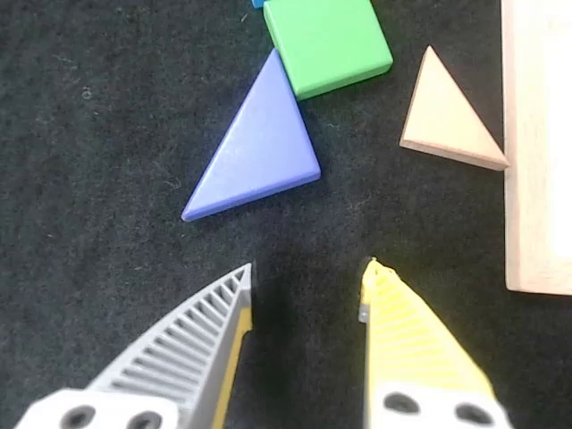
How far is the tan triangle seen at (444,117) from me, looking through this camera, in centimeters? around 13.4 cm
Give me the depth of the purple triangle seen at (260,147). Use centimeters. around 13.4 cm
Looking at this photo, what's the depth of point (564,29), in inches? around 5.6 in
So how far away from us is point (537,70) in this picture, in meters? around 0.138 m
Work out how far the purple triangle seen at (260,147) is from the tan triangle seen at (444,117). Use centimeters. around 6.1 cm
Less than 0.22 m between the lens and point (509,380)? yes
